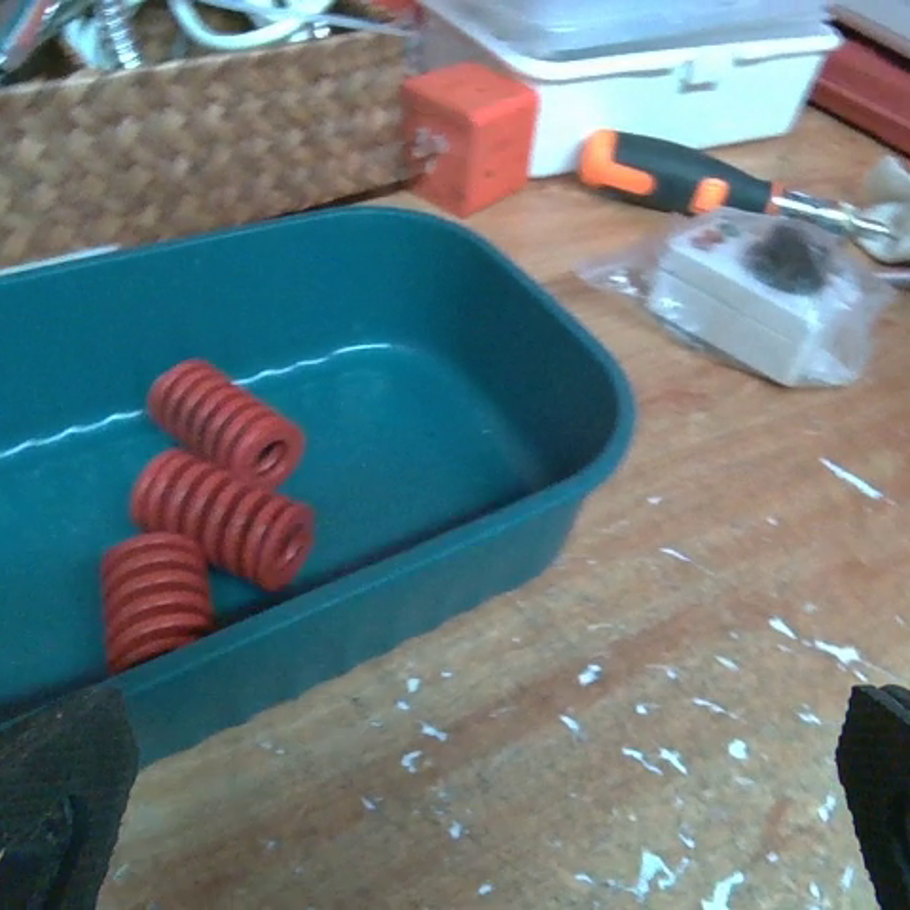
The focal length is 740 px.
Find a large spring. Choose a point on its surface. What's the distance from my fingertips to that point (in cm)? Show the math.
Where the fingertips would meet: at (484, 724), depth ≈ 9.5 cm
Large spring: at (220, 421), depth ≈ 25.3 cm
Ahead = object depth − fingertip depth = 25.3 − 9.5 = 15.8 cm
Right of the fingertips ≈ -8.9 cm
Down from the fingertips ≈ -4.8 cm
Straight-line distance = √(ahead² + right² + down²) = √(15.8² + (-8.9)² + (-4.8)²) = 18.8 cm
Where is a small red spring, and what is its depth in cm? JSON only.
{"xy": [152, 577], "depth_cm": 21.0}
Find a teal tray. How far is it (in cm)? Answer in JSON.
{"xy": [463, 416], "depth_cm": 30.5}
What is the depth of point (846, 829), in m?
0.211
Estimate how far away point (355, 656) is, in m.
0.214
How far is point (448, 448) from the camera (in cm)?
29.3
